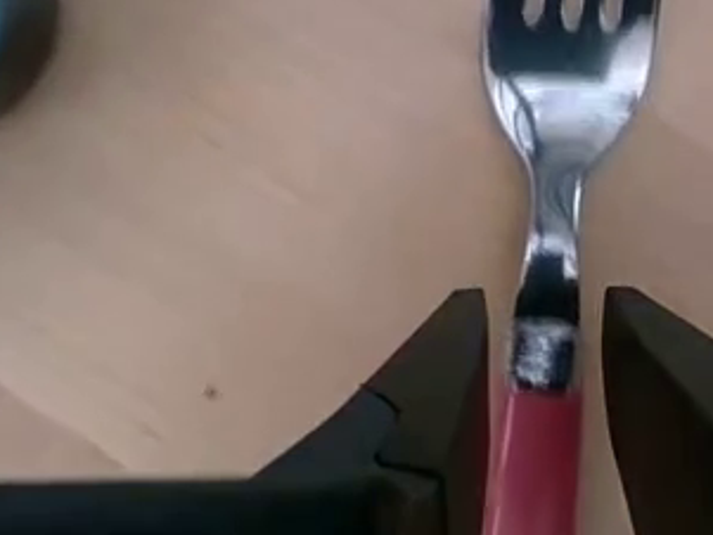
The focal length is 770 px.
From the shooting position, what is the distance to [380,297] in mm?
128

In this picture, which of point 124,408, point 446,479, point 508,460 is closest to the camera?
point 446,479

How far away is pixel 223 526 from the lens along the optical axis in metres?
0.037

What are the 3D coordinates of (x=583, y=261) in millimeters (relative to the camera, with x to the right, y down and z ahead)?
(37, -1, 121)

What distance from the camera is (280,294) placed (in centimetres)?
13.1

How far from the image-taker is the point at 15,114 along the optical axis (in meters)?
0.139

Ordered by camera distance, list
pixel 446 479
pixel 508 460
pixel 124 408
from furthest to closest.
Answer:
pixel 124 408
pixel 508 460
pixel 446 479

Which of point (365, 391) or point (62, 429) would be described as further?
point (62, 429)

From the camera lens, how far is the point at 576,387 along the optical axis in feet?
0.383

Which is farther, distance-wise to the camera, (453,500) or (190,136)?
(190,136)

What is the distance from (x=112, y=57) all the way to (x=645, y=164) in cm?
9.1

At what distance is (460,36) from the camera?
123 mm

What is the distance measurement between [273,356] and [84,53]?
61mm

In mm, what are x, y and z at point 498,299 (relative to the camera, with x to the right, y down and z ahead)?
(23, 5, 124)

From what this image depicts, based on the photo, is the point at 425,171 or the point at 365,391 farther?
the point at 425,171

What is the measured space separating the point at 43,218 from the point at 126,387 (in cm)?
3.2

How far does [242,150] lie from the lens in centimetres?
13.1

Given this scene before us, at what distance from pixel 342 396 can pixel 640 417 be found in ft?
0.182

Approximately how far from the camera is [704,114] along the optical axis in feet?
0.381

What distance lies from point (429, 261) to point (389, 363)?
0.147 ft

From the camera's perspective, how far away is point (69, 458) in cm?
14.0

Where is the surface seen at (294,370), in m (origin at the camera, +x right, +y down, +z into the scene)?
(-0.010, 0.017, 0.131)

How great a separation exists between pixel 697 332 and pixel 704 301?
33mm
